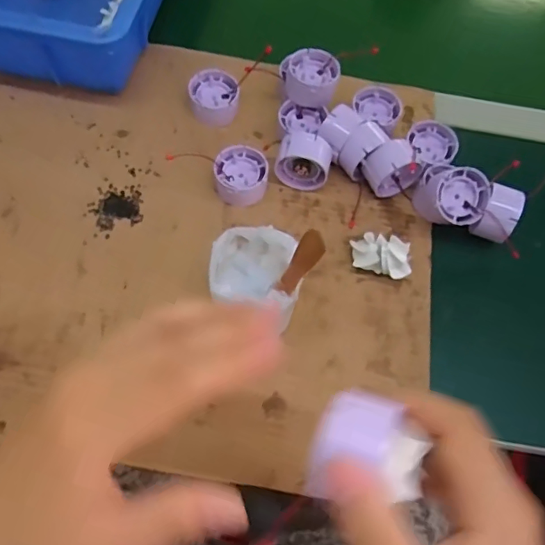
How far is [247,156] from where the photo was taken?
43.2 cm

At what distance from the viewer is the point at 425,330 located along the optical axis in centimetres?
39.4

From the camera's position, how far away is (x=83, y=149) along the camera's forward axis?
1.465 ft

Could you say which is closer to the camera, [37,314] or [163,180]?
[37,314]

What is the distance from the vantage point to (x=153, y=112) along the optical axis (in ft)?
1.53

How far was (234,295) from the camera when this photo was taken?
15.19 inches

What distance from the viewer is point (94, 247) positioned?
41.0 cm

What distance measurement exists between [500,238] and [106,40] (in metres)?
0.36

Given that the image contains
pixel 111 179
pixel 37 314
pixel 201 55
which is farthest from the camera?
pixel 201 55

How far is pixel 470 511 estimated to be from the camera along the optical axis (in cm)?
19.5

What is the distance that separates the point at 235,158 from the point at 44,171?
17.1 centimetres

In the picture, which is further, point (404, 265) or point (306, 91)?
point (306, 91)

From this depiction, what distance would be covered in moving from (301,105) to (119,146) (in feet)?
0.56

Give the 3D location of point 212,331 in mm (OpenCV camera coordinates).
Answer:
(-26, 25, 213)

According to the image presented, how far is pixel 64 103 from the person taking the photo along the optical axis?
470mm

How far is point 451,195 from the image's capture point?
40.8cm

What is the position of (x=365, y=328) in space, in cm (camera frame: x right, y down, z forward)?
(7.4, 4.5, 39.3)

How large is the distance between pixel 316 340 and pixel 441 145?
0.713ft

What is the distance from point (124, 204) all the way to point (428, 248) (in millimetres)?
268

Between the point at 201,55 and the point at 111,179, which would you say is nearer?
the point at 111,179

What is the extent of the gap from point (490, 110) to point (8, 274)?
0.47 m

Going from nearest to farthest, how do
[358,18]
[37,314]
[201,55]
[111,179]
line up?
1. [37,314]
2. [111,179]
3. [201,55]
4. [358,18]

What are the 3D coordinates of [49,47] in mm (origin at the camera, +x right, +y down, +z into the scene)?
(-192, -193, 422)
